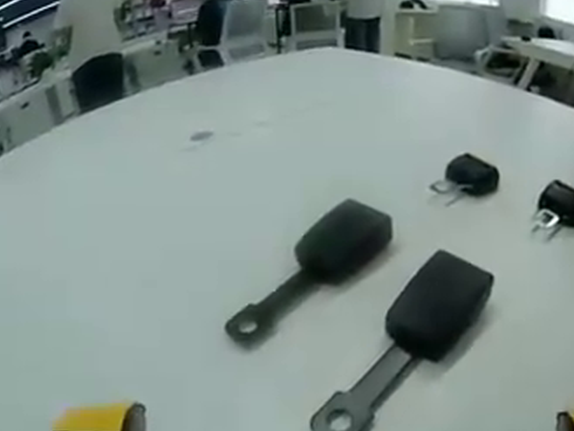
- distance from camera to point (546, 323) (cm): 21.0
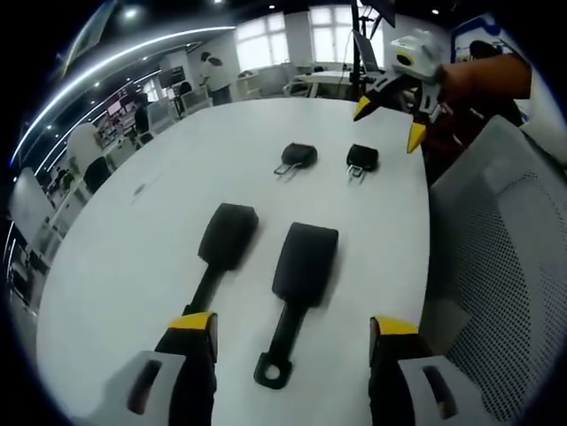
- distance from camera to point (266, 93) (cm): 248.6
